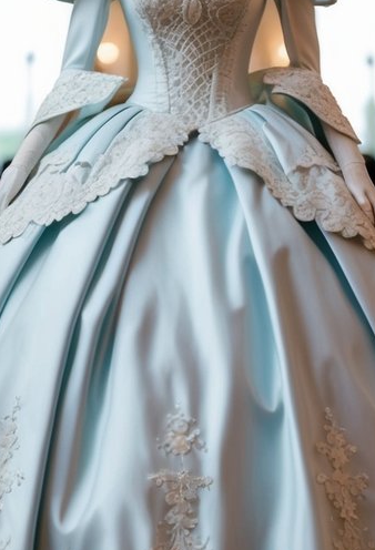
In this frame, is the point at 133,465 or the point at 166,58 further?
the point at 166,58

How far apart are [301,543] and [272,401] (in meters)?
0.29

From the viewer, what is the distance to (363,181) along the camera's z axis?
320 cm

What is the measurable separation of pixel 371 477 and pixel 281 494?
179 mm

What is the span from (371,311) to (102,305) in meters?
0.53

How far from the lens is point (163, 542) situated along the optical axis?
8.93ft

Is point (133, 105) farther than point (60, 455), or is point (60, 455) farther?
point (133, 105)

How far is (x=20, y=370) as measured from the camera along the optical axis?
290 centimetres

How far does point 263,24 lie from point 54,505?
801 inches

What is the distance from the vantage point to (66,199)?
3.10 meters

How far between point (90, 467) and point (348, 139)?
97 centimetres

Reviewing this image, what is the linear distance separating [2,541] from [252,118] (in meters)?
1.09

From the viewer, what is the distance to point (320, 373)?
286 centimetres

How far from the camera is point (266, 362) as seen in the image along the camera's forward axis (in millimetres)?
2873

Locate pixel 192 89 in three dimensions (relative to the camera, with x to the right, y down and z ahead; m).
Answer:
(0.01, -0.42, 3.33)

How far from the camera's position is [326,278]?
2991mm

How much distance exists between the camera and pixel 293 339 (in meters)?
2.85

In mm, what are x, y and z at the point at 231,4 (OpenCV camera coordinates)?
(99, -612, 3362)

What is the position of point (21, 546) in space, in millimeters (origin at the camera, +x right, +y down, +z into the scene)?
(-297, 485, 2713)

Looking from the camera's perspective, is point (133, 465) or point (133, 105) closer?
point (133, 465)

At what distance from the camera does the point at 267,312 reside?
2913mm
